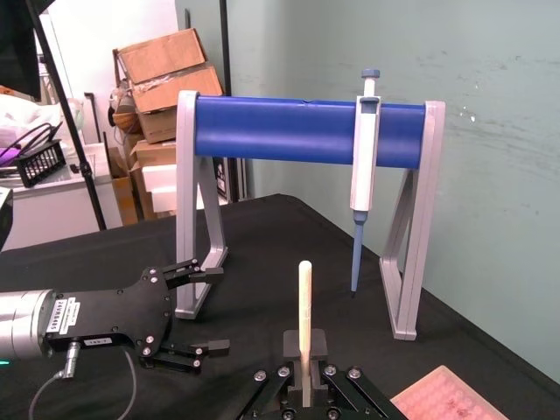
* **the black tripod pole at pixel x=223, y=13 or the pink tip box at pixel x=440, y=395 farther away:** the black tripod pole
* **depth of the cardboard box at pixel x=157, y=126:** 64.2 inches
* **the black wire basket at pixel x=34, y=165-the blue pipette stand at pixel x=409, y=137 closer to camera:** the blue pipette stand
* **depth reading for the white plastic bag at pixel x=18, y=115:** 43.5 inches
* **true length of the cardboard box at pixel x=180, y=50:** 13.5 inches
